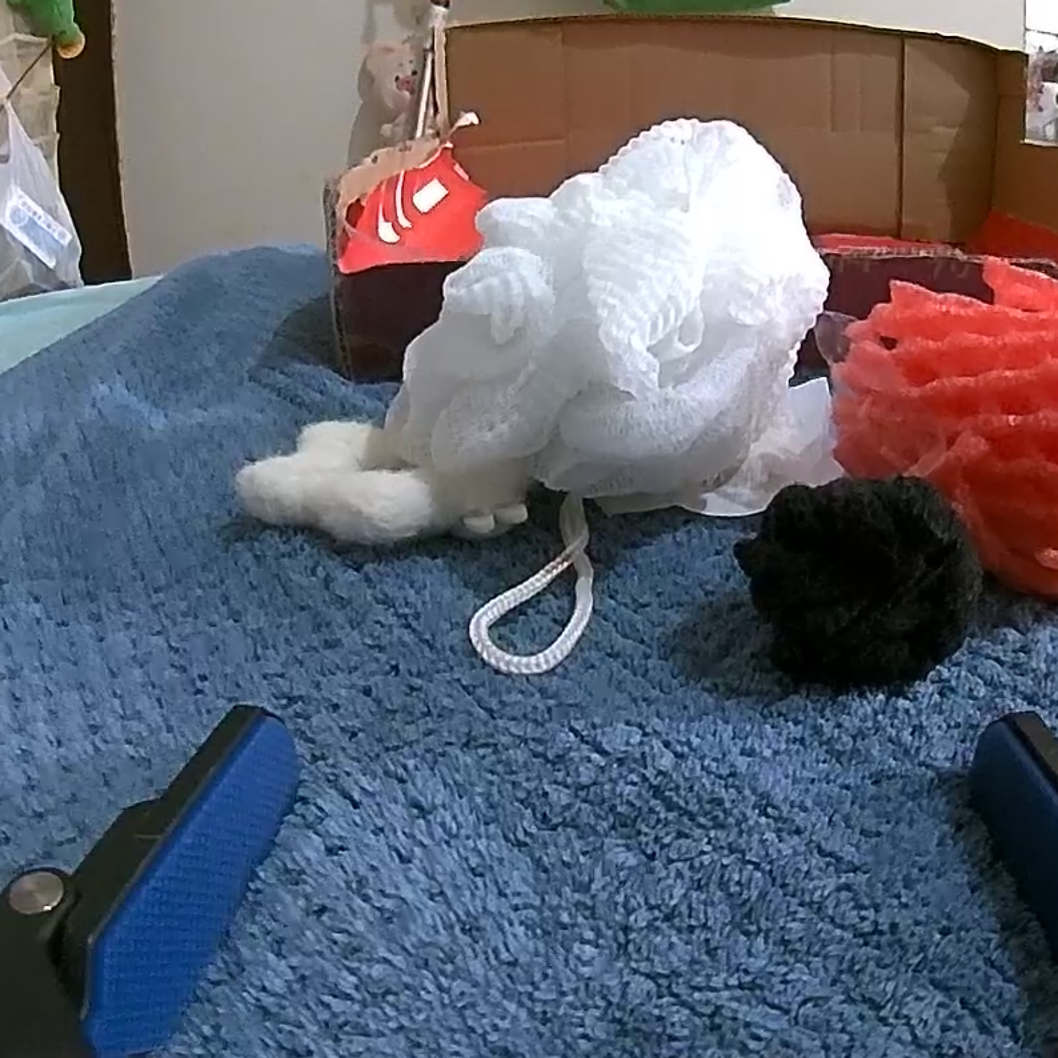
### Is the left half of the image free of the black scrunchie?
Yes

### If the camera had to dodge the black scrunchie, which way should it dodge, left or right?
Left

### If the image is split into two equal columns numbered 0 and 1 from the left, which holds the box located at <882, 125>, column 1 or column 0?
Column 1

